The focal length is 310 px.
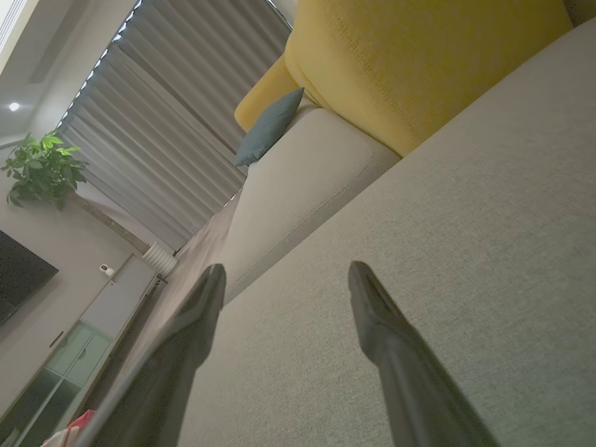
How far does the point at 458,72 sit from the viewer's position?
50.2 cm

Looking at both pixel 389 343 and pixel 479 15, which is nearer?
pixel 389 343

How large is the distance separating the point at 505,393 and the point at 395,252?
0.150 m

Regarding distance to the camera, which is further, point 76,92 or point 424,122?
point 76,92

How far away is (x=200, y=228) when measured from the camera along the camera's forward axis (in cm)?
423.9

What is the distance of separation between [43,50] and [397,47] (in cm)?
393.6

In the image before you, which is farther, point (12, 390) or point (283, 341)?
point (12, 390)

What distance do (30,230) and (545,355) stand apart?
3.783m

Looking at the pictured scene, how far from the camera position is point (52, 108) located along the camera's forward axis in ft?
11.463

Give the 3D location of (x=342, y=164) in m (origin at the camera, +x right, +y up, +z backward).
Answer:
(0.097, 0.130, -0.696)

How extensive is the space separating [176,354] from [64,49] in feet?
14.609

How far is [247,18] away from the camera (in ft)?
10.906

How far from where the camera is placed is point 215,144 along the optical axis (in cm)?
380.7

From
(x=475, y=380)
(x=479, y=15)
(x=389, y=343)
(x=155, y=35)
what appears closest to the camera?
(x=389, y=343)

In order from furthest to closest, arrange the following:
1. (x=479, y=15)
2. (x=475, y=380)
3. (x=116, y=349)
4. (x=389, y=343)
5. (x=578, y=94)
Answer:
(x=116, y=349) → (x=479, y=15) → (x=578, y=94) → (x=475, y=380) → (x=389, y=343)

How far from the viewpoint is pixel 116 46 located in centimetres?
332.6

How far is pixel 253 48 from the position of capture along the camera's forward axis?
3435 millimetres

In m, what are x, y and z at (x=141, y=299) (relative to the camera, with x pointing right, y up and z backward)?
(-1.519, -0.738, -2.839)

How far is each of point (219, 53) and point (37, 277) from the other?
2.880 metres

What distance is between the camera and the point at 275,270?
1.577 ft

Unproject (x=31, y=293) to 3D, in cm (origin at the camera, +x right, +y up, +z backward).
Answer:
(-220.6, -57.1, -233.0)

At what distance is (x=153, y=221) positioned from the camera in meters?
4.171

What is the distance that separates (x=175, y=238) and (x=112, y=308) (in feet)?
6.087
